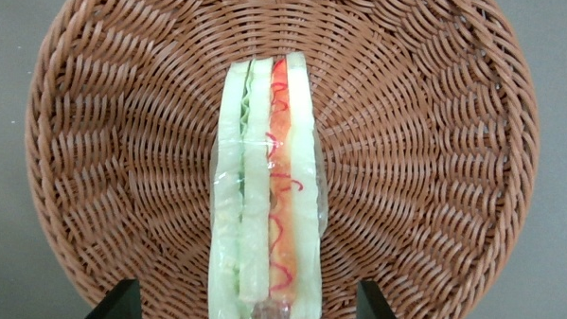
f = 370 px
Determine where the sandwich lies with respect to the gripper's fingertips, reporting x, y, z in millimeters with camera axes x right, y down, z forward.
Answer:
5, -41, 8
